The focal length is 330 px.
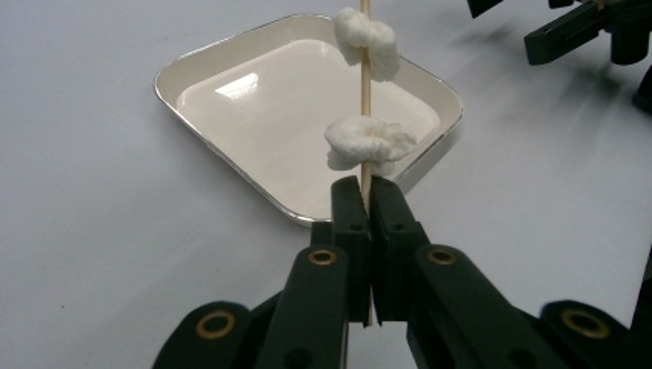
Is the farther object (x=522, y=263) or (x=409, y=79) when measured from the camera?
(x=409, y=79)

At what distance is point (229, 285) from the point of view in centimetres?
14.4

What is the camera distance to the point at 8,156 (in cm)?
16.8

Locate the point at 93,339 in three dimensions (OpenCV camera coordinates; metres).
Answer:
(-0.088, 0.058, 0.124)

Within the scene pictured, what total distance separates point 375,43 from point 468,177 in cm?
13.3

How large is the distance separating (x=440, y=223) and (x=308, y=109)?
0.108 metres

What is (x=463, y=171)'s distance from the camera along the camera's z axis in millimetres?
204

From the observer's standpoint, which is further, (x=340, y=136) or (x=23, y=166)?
(x=23, y=166)

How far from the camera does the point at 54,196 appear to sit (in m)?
0.158

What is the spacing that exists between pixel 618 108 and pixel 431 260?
1.011 ft

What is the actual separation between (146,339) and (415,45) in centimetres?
28.6

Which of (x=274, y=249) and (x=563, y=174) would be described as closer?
(x=274, y=249)

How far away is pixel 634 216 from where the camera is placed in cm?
20.0

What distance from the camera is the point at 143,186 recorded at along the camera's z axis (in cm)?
16.8

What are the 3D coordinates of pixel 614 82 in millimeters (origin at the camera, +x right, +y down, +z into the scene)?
(258, -92, 297)

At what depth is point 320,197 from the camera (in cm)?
17.7

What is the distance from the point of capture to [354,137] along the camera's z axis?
87mm
